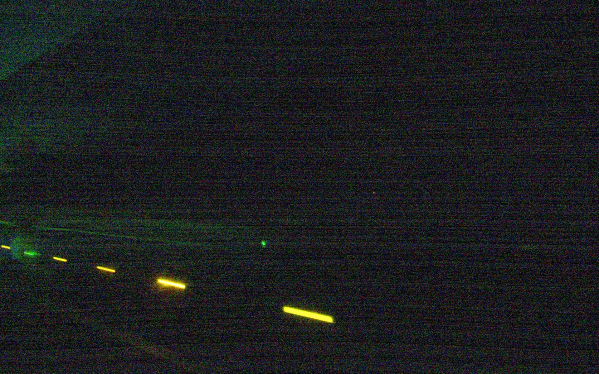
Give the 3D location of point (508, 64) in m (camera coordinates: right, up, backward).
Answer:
(1.17, 0.69, -1.72)

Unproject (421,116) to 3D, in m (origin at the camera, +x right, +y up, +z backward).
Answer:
(0.74, 0.45, -1.86)

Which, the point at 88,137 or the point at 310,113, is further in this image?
the point at 88,137

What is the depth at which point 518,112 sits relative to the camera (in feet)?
5.63

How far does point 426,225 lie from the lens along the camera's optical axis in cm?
194

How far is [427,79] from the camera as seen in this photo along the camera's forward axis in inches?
76.1

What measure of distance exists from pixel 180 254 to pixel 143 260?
26.5 inches

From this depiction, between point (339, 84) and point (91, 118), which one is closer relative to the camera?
point (339, 84)

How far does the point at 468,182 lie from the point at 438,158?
0.22 metres

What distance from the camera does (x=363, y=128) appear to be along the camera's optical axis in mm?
2134

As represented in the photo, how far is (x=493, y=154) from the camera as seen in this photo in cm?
174

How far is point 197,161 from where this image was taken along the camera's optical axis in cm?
315

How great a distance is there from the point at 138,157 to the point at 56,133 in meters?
2.18

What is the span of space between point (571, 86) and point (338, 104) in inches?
52.3

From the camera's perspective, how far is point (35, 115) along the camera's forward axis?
5.16m

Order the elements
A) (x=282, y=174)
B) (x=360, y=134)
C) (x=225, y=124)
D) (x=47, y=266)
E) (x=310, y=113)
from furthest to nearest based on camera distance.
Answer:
(x=47, y=266) > (x=225, y=124) > (x=282, y=174) > (x=310, y=113) > (x=360, y=134)

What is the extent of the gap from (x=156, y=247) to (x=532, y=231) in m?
3.37

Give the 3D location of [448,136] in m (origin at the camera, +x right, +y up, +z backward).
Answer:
(0.88, 0.32, -1.82)

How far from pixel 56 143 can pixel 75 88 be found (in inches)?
38.1

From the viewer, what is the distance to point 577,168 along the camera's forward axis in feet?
5.17

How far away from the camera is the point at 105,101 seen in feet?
13.4

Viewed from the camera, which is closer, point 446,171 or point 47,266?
point 446,171

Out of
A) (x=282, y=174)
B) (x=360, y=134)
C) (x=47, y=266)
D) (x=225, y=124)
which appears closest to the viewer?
(x=360, y=134)
